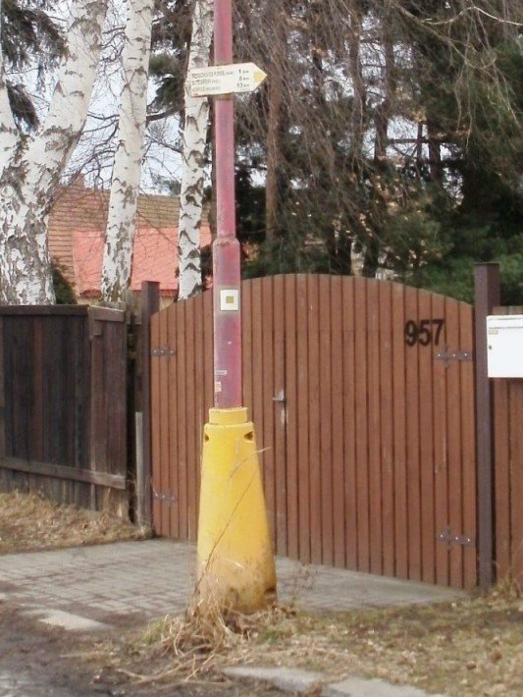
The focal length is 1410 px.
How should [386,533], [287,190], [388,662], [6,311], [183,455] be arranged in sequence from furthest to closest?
[287,190] → [6,311] → [183,455] → [386,533] → [388,662]

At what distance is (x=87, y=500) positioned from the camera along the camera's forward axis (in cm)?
1184

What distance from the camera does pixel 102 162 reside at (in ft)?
64.7

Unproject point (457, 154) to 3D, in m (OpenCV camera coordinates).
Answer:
(2.66, -2.62, 18.98)

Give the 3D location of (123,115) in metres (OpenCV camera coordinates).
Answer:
(-1.41, -2.37, 14.21)

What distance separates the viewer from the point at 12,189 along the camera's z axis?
13210mm

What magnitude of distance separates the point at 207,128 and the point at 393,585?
9259 millimetres

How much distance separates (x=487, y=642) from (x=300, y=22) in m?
8.38

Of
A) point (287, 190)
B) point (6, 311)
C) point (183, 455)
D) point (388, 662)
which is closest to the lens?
point (388, 662)

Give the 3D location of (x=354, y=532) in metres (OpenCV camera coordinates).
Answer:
(0.59, 1.16, 9.21)

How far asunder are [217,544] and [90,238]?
31.0m

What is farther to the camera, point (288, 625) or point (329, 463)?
point (329, 463)

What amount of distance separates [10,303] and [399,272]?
20.8 ft

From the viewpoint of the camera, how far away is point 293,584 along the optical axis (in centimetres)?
840

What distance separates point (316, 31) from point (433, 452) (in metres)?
6.64

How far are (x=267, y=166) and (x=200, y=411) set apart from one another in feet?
24.6

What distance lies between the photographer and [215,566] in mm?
7487

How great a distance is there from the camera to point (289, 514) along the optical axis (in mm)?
9719

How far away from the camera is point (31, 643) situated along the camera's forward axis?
784cm

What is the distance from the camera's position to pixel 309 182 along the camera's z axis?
1720 cm

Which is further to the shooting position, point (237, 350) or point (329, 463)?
point (329, 463)

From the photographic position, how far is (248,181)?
1941 cm
